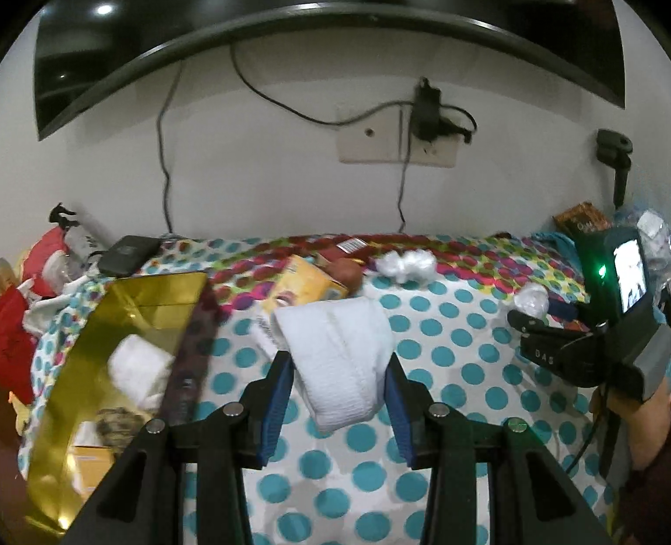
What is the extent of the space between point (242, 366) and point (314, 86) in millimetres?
347

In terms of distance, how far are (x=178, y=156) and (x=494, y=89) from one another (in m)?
0.490

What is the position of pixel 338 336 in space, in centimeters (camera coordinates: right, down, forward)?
(0.1, 2.6, 10.7)

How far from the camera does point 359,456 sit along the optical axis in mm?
165

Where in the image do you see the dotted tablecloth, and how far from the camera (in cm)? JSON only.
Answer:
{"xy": [450, 377], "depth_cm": 21.5}

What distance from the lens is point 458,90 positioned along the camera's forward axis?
0.925ft

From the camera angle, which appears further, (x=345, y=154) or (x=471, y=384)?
(x=345, y=154)

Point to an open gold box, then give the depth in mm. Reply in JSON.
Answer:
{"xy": [134, 299], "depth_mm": 280}

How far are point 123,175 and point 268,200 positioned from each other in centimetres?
29.3

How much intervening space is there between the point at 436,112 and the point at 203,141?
32.4 centimetres

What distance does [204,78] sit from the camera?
0.273 metres

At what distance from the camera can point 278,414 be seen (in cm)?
8.1

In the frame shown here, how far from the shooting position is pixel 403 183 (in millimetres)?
375

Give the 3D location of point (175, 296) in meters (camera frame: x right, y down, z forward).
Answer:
(-0.195, 0.027, 0.285)

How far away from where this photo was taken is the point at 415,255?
304mm

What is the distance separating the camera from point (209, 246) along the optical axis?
412 mm

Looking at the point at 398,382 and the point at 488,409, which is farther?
the point at 488,409

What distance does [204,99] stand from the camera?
295 millimetres

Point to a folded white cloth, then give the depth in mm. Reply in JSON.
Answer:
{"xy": [340, 346], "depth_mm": 105}

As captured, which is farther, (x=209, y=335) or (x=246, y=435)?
(x=209, y=335)
